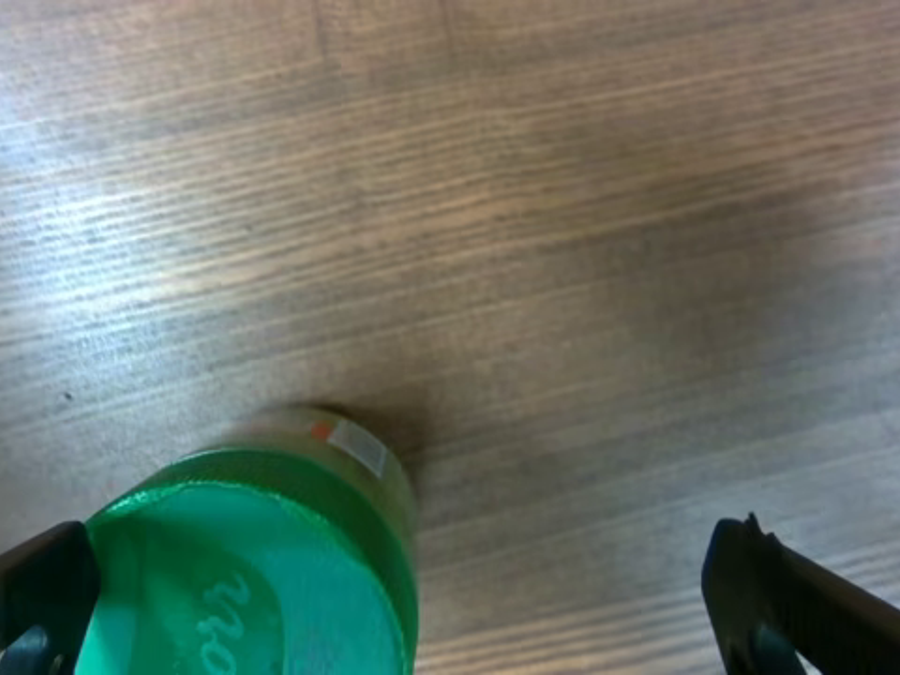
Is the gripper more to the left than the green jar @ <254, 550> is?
no
